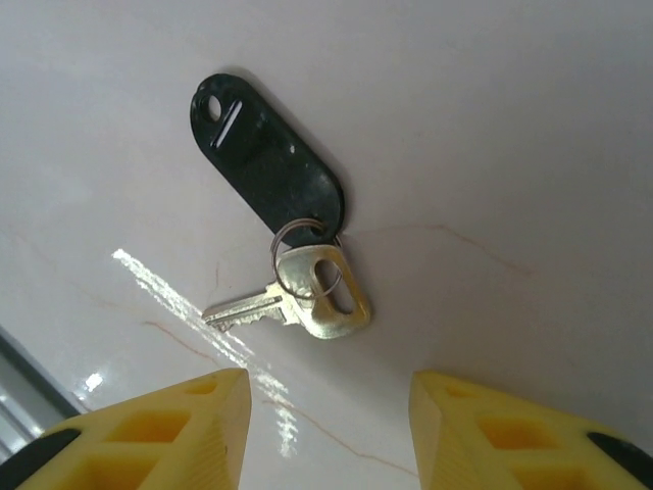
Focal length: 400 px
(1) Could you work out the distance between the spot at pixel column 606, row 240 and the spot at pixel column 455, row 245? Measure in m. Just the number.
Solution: 0.026
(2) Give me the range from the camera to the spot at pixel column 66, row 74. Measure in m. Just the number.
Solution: 0.118
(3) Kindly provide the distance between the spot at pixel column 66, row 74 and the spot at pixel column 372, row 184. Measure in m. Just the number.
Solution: 0.100
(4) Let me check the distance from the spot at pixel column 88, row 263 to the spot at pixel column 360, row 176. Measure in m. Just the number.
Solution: 0.105
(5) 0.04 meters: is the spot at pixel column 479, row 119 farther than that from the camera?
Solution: yep
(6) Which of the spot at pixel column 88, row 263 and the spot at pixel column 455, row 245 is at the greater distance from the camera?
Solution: spot at pixel column 88, row 263
